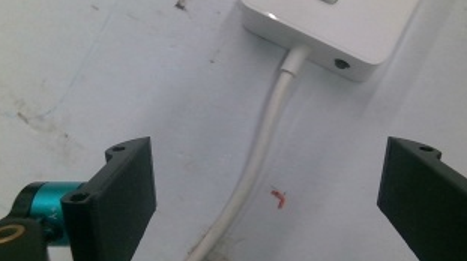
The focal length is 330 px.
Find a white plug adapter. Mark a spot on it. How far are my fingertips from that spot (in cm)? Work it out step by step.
Where the fingertips would meet: pixel (266, 176), depth ≈ 11.4 cm
White plug adapter: pixel (341, 14), depth ≈ 16.9 cm
Forward = object depth - fingertip depth = 16.9 - 11.4 = 5.5 cm
Right of the fingertips ≈ 4.4 cm
Down from the fingertips ≈ -8.0 cm
Straight-line distance = sqrt(forward^2 + right^2 + down^2) = sqrt(5.5^2 + 4.4^2 + (-8.0)^2) = 10.7 cm
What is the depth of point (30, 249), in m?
0.060
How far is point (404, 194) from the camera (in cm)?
9.7
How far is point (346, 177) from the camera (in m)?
0.190
